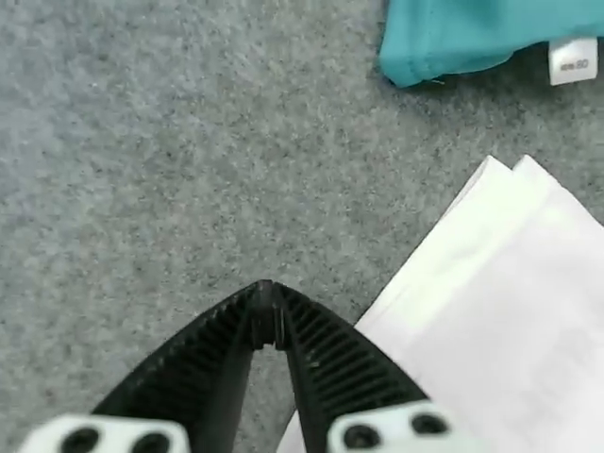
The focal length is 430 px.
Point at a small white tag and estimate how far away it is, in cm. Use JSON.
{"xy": [573, 57], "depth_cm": 14.4}
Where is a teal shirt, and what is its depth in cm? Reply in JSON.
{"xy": [435, 38], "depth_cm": 15.0}
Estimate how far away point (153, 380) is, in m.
0.088
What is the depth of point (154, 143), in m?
0.164
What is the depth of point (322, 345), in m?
0.100
